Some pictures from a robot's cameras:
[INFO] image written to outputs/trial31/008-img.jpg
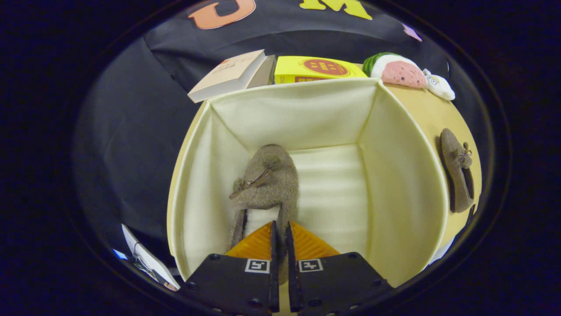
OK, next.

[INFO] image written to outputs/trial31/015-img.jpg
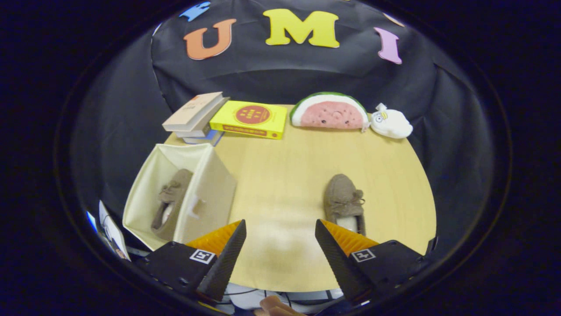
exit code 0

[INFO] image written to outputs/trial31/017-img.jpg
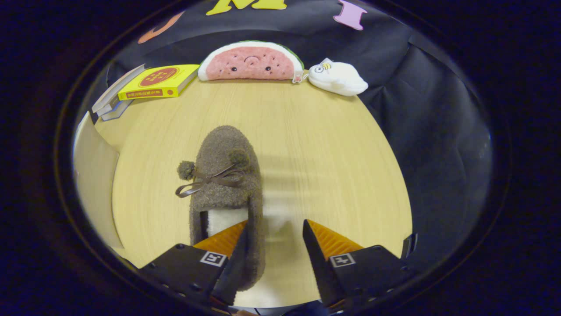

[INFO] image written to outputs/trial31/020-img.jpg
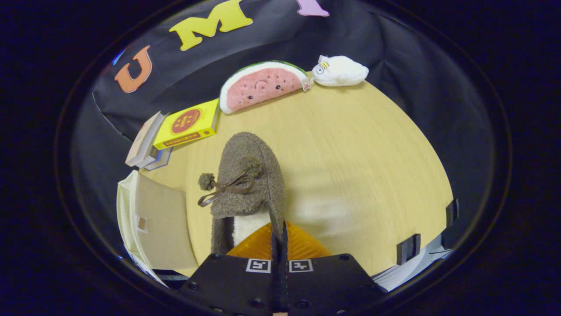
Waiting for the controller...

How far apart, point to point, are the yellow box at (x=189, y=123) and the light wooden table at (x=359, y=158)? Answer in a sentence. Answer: A string stretched from the yellow box at (x=189, y=123) to the light wooden table at (x=359, y=158) would measure 0.508 m.
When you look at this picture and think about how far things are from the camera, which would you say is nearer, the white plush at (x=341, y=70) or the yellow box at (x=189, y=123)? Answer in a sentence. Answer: Out of the white plush at (x=341, y=70) and the yellow box at (x=189, y=123), closest to the camera is the white plush.
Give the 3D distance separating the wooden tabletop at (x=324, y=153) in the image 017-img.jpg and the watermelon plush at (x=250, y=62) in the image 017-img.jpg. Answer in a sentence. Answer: distance from the wooden tabletop at (x=324, y=153) in the image 017-img.jpg to the watermelon plush at (x=250, y=62) in the image 017-img.jpg is roughly 0.320 m
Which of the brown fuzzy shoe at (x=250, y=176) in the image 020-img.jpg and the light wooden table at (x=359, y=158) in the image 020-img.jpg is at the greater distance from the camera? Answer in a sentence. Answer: Measured from the camera, the farther of the brown fuzzy shoe at (x=250, y=176) in the image 020-img.jpg and the light wooden table at (x=359, y=158) in the image 020-img.jpg is the light wooden table.
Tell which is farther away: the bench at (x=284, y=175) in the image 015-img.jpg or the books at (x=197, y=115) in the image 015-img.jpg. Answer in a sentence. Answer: Comparing how far the bench at (x=284, y=175) in the image 015-img.jpg and the books at (x=197, y=115) in the image 015-img.jpg are from the camera, the farther is the books.
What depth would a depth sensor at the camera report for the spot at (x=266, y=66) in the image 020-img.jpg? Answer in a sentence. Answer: The spot at (x=266, y=66) in the image 020-img.jpg appears at a camera distance of 0.328 m.
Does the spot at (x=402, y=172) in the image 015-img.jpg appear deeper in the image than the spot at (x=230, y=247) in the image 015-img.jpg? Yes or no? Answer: yes
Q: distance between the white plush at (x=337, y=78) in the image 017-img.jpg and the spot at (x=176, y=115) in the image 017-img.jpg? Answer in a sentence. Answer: The real-world distance between the white plush at (x=337, y=78) in the image 017-img.jpg and the spot at (x=176, y=115) in the image 017-img.jpg is approximately 0.423 m.
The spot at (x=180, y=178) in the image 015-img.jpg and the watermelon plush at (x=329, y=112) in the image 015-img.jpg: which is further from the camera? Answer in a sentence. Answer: Of the spot at (x=180, y=178) in the image 015-img.jpg and the watermelon plush at (x=329, y=112) in the image 015-img.jpg, the more distant from the viewpoint is the watermelon plush at (x=329, y=112) in the image 015-img.jpg.
